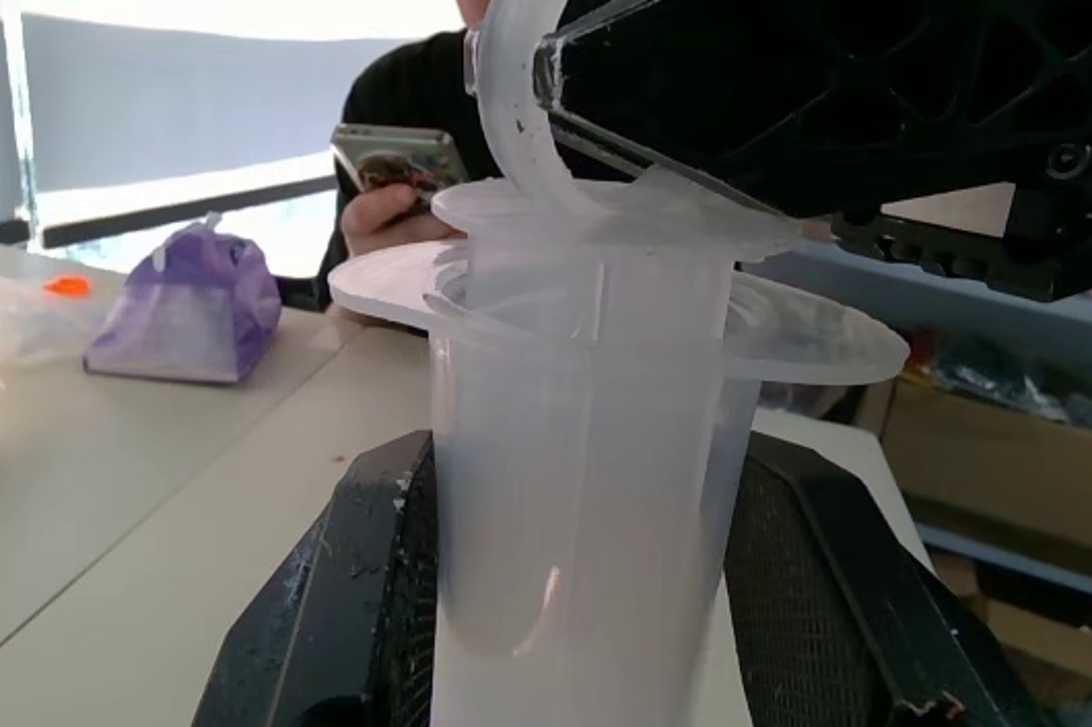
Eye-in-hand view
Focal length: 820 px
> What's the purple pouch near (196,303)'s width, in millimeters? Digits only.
99
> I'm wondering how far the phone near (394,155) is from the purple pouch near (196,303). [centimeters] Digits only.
15.6
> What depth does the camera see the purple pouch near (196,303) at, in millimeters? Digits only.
512
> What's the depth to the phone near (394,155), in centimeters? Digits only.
50.8
